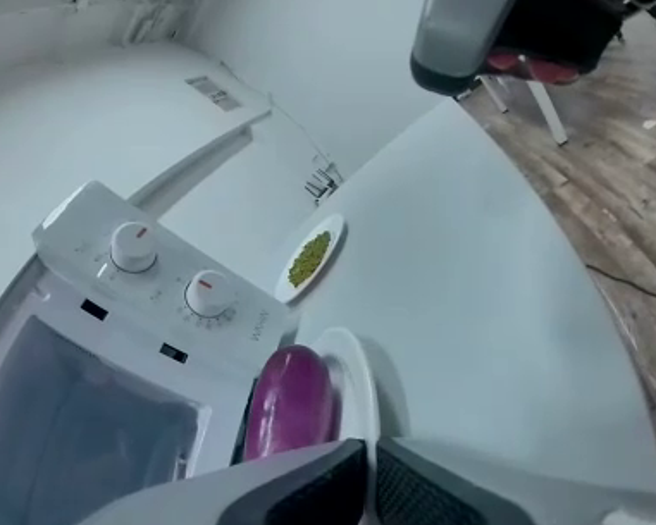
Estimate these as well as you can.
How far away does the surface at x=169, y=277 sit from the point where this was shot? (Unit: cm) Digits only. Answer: 22.0
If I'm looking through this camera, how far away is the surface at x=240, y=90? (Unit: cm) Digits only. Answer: 281.4
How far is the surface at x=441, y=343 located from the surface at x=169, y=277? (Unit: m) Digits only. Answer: 0.224
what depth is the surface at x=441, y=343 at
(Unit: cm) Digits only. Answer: 12.4
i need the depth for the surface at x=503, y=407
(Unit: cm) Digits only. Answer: 7.8
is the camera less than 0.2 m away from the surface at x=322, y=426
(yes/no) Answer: Yes
